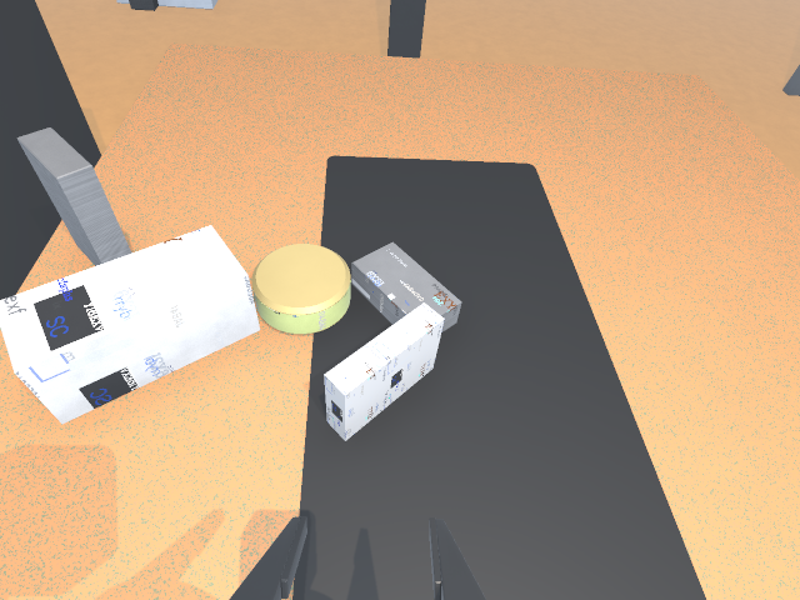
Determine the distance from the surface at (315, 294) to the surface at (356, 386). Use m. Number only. 0.119
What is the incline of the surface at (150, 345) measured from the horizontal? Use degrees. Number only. 90
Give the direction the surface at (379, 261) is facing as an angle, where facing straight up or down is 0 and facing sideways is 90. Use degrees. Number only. 0
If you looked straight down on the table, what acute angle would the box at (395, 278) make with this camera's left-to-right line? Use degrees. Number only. 50
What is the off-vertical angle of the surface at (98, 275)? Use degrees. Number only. 90
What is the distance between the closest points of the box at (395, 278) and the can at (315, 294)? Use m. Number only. 0.006
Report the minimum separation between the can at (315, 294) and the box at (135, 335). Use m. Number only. 0.006
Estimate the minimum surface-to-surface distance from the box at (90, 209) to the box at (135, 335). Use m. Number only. 0.049
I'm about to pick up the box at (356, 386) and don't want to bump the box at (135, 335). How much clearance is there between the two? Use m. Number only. 0.107
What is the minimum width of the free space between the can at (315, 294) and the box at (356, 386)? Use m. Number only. 0.067
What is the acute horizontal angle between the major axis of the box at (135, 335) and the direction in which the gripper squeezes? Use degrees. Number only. 38
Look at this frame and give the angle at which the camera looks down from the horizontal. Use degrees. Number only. 49
